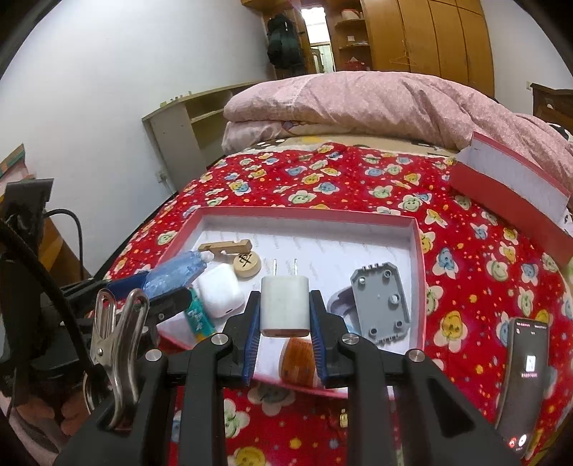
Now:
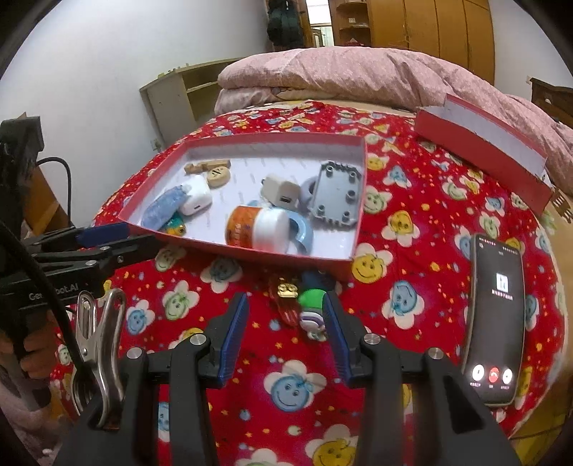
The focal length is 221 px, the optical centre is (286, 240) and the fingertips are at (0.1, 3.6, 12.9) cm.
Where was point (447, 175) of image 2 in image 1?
[488, 246]
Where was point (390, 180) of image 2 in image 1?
[440, 268]
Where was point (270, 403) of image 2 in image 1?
out of view
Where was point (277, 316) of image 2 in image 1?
[336, 436]
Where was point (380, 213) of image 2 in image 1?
[432, 314]
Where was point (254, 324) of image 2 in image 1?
[313, 444]
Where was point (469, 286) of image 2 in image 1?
[503, 374]
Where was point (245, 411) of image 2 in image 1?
out of view
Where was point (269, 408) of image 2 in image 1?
out of view
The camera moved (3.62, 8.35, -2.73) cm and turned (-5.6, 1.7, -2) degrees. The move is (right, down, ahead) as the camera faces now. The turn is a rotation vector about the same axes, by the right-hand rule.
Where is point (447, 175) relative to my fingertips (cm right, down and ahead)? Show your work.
In image 1: (488, 246)
Lens distortion: too large to triangulate
Depth ≈ 21.3 cm
Right of the camera ≈ 20.1 cm
Down from the camera ≈ -8.2 cm
Offset = (right, down, depth) - fingertips = (20.1, -8.2, 21.3) - (0.1, 3.6, 12.9) = (20.0, -11.8, 8.4) cm
Is that point where the fingertips would close? no
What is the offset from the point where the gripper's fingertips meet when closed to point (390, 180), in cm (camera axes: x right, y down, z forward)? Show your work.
In image 1: (440, 268)
Lens distortion: too large to triangulate
Depth ≈ 22.2 cm
Right of the camera ≈ 11.7 cm
Down from the camera ≈ -6.8 cm
Offset = (right, down, depth) - fingertips = (11.7, -6.8, 22.2) - (0.1, 3.6, 12.9) = (11.6, -10.4, 9.3) cm
Is that point where the fingertips would close? no
